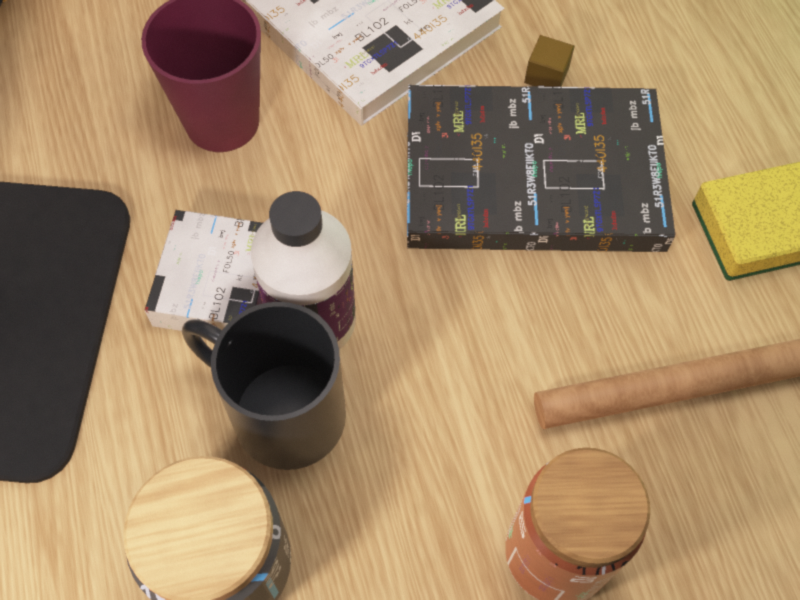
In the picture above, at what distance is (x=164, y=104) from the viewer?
774 millimetres

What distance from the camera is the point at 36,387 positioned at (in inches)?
25.89

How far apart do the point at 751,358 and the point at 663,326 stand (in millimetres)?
64

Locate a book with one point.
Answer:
(537, 169)

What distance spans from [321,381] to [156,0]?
371 mm

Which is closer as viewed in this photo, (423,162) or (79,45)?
(423,162)

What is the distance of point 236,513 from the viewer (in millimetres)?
537

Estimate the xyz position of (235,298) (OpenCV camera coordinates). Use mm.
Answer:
(-111, -1, 669)

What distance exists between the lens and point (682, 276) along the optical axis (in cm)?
71.2

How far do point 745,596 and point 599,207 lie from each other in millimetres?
276

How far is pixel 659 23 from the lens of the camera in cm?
81.6

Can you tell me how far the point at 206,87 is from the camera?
26.29 inches

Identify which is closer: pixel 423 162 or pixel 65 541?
pixel 65 541

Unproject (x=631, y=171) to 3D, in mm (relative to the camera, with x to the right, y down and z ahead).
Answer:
(169, -94, 722)

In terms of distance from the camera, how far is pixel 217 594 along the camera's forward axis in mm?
518

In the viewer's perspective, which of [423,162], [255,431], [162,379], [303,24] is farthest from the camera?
[303,24]

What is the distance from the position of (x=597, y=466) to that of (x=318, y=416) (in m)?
0.163

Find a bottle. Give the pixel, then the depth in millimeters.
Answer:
[306, 261], 581 millimeters

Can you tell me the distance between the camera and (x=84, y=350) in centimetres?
67.0
